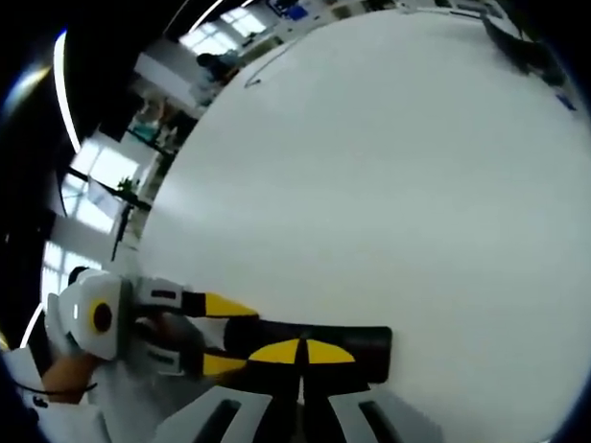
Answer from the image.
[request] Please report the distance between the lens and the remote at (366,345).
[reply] approx. 10.1 centimeters
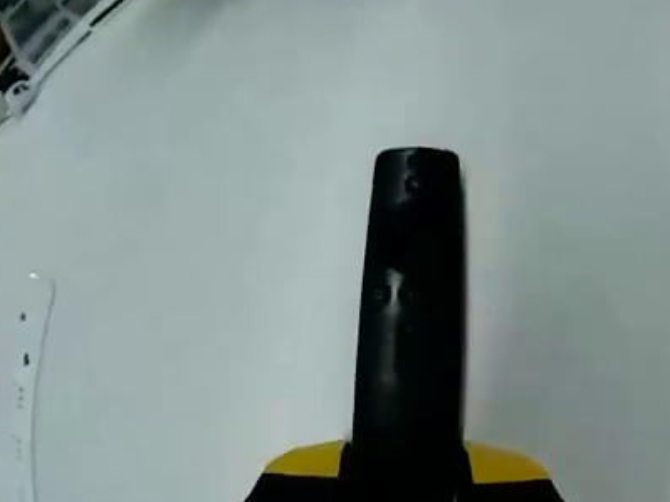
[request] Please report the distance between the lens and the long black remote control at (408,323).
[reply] approx. 11.7 centimeters
